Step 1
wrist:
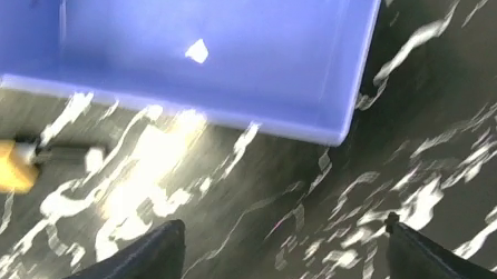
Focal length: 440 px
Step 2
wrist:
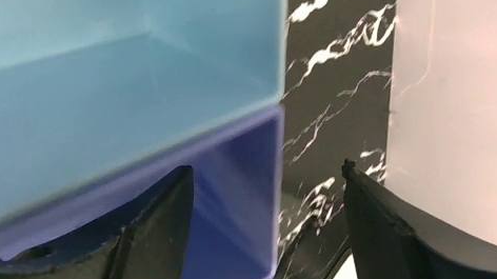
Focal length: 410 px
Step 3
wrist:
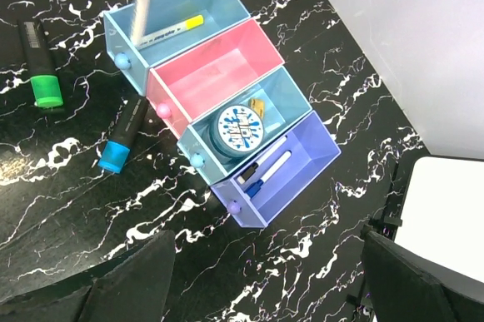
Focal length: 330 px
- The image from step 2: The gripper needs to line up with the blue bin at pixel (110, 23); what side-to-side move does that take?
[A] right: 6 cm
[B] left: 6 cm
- B
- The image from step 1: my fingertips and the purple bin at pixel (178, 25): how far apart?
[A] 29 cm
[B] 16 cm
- B
